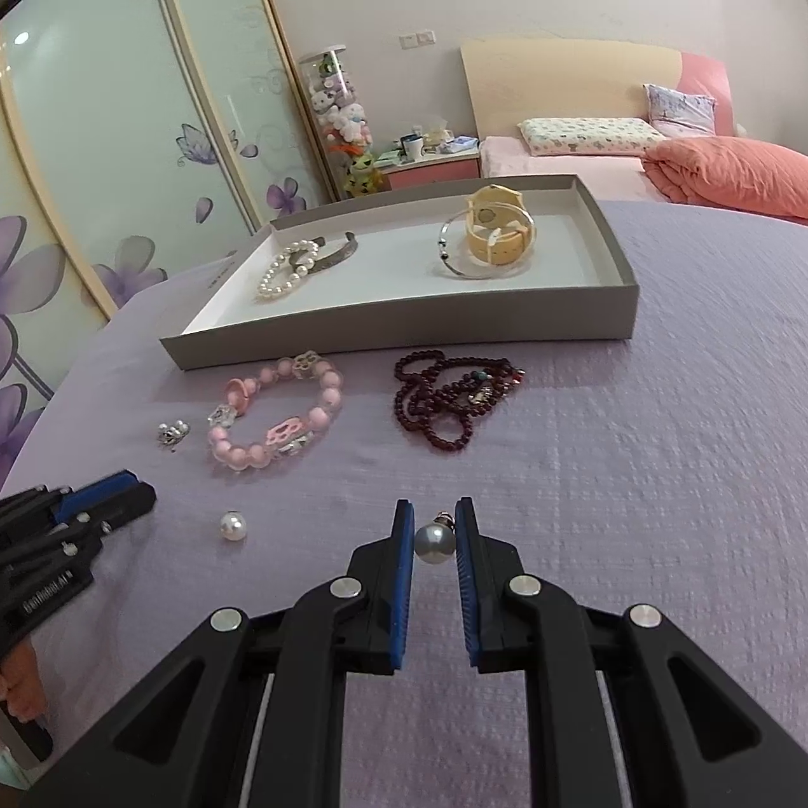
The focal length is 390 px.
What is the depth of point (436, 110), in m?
1.62
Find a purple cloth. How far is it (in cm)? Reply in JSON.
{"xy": [690, 445], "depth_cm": 14.7}
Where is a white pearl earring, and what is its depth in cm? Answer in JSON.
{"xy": [232, 526], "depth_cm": 15.9}
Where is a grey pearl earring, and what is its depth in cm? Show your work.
Pixel: (433, 541)
Endpoints: (435, 517), (435, 564)
Size in pixels = 564 - 517 = 47 px
Physical size: about 1.5 cm
Depth = focal length * physical size / size in pixels = 390 * 1.5 / 47 = 12.4 cm
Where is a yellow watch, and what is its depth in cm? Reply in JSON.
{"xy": [495, 226], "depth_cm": 27.6}
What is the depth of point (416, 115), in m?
1.65
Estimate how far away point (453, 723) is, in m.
0.10
